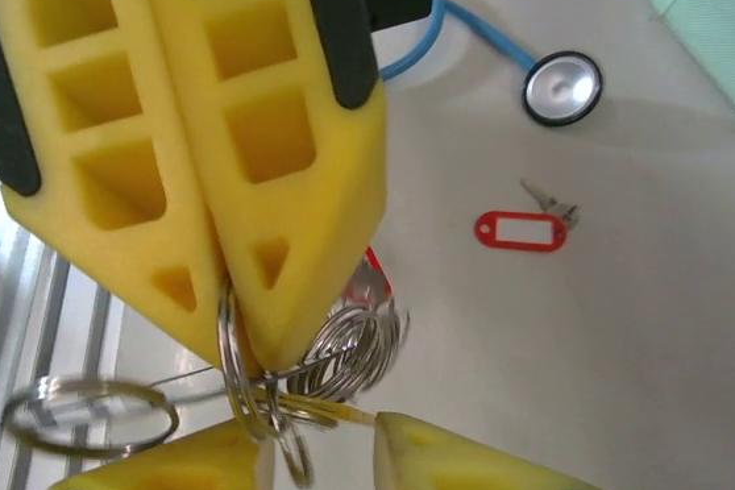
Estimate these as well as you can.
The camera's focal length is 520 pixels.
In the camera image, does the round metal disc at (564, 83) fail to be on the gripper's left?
yes
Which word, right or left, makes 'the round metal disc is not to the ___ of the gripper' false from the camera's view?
right
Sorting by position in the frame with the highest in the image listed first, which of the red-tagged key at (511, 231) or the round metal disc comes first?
the round metal disc
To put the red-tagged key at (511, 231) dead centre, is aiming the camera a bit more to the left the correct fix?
no
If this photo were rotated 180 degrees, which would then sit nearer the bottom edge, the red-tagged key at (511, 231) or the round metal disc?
the round metal disc
